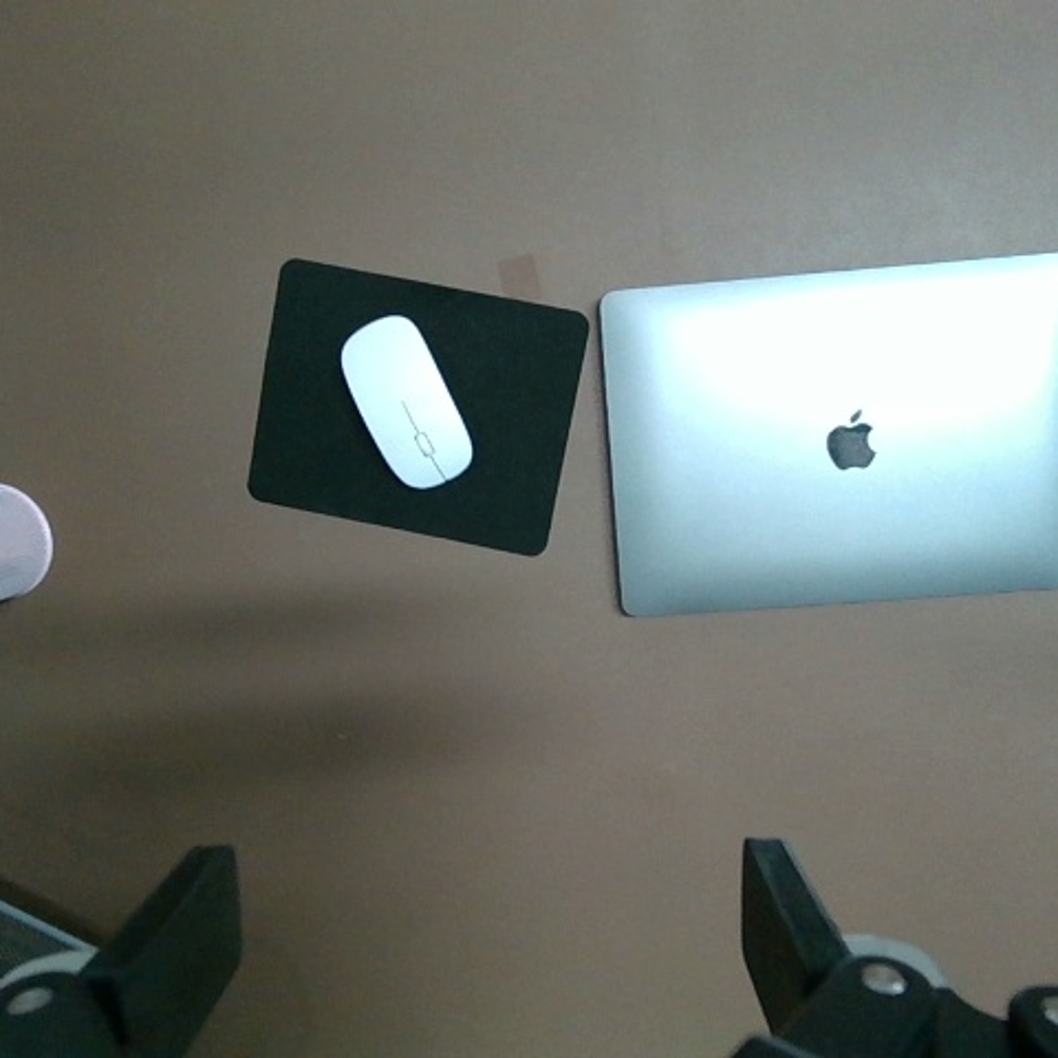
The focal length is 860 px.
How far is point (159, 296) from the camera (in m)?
0.564
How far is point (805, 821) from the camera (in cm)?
58.2
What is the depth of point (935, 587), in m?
0.552
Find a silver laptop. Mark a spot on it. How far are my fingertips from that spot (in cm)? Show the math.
Where the fingertips would meet: at (495, 861), depth ≈ 16.4 cm
Silver laptop: at (838, 435), depth ≈ 54.2 cm
Ahead = object depth − fingertip depth = 54.2 − 16.4 = 37.8 cm
Right of the fingertips ≈ 19.4 cm
Down from the fingertips ≈ -12.8 cm
Straight-line distance = √(ahead² + right² + down²) = √(37.8² + 19.4² + (-12.8)²) = 44.4 cm
